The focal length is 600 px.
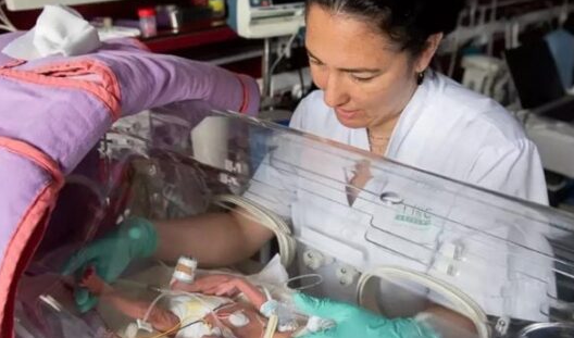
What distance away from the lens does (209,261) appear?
1.27 meters

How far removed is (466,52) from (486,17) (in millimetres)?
240

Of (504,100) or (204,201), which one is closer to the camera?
(204,201)

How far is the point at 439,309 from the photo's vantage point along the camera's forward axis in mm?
1037

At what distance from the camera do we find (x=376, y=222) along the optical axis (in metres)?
1.13

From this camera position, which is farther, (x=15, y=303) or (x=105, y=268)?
(x=105, y=268)

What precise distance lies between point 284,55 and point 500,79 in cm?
130

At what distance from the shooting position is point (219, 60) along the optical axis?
1980 millimetres

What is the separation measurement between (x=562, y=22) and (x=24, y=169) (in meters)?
3.61

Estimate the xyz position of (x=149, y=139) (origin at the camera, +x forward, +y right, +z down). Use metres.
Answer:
(1.27, -0.30, -0.06)

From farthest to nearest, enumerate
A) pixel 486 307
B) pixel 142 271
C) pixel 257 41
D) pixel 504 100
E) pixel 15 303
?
pixel 504 100, pixel 257 41, pixel 142 271, pixel 486 307, pixel 15 303

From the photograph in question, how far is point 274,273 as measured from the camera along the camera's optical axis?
1219mm

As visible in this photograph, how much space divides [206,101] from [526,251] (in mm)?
610

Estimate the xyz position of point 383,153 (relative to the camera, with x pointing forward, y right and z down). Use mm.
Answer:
(1398, 223, -35)

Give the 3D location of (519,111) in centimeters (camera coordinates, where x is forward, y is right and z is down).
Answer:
(287, 109, -27)

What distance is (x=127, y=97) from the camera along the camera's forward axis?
33.6 inches

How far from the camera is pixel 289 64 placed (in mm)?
2286

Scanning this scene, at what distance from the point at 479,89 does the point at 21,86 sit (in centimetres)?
244

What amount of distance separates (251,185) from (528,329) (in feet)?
2.00

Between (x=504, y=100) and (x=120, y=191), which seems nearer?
(x=120, y=191)

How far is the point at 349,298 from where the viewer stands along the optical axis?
3.64ft

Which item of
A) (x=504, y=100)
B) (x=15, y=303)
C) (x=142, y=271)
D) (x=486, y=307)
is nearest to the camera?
(x=15, y=303)

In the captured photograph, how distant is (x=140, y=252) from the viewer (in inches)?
46.8
